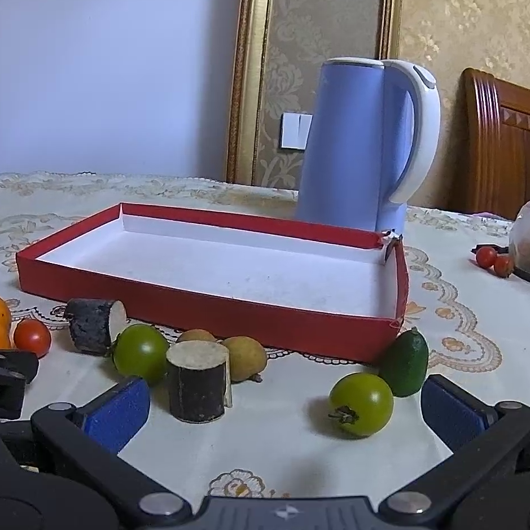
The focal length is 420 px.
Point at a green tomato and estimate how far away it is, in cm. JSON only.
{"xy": [361, 400], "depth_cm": 20.2}
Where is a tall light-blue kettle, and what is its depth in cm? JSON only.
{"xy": [376, 114], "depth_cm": 46.3}
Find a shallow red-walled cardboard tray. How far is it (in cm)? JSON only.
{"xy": [307, 288], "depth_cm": 37.6}
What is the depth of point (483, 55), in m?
1.02
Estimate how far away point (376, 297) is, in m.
0.37
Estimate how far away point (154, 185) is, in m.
0.72
